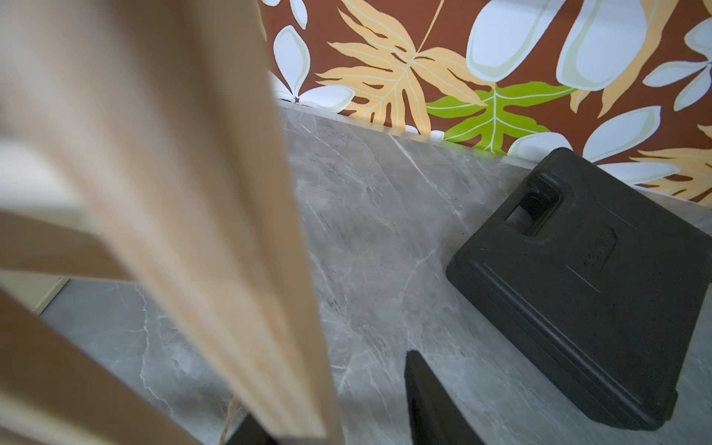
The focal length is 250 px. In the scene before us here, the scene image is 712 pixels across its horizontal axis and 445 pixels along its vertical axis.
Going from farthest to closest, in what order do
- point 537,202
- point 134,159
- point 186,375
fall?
point 537,202
point 186,375
point 134,159

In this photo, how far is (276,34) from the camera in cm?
39.1

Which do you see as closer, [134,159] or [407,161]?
[134,159]

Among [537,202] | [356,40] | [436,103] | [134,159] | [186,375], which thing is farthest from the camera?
[436,103]

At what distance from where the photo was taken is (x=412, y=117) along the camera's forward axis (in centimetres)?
43.3

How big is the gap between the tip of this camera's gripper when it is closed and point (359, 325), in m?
0.186

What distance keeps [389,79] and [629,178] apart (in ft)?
1.372

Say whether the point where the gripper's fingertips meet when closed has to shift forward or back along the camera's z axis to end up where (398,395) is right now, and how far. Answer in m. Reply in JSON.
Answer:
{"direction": "forward", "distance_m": 0.148}

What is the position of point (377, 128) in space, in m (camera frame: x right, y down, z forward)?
(0.040, -0.149, 0.428)

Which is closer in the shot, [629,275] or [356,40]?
[629,275]

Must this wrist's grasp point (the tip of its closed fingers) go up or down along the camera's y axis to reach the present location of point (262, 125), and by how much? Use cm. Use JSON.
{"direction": "up", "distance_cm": 7.0}

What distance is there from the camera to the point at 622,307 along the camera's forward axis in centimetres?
22.9

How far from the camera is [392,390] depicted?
245 millimetres

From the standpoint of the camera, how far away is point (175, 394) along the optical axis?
0.773ft

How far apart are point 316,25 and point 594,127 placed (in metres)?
0.426

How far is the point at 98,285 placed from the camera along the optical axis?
0.280 metres

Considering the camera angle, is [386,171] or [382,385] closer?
[382,385]

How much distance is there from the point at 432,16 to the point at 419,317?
0.345m

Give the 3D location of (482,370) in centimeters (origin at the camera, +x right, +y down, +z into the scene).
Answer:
(13.3, 14.3, 25.7)

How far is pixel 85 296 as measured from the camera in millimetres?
274

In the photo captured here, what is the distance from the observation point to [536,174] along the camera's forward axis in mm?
316

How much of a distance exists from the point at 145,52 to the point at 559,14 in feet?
1.336

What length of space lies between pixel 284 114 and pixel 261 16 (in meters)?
0.129

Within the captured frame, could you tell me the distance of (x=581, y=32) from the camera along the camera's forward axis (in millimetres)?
287

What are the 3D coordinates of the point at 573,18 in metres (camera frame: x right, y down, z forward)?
(0.246, -0.213, 0.279)

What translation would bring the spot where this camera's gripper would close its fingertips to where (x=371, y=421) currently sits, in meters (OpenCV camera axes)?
(0.016, 0.123, 0.138)

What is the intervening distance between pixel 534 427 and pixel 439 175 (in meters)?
0.291
